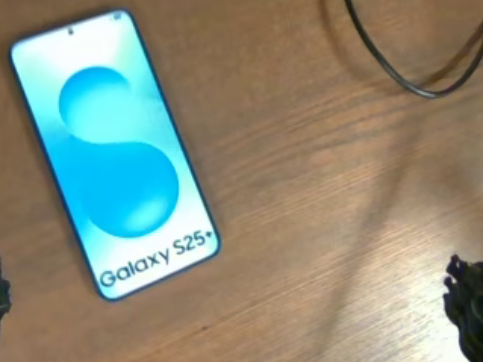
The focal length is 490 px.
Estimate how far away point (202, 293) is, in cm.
29.6
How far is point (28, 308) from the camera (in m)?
0.273
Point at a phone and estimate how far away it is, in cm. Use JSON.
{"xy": [133, 200], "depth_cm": 28.5}
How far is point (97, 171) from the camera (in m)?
0.282
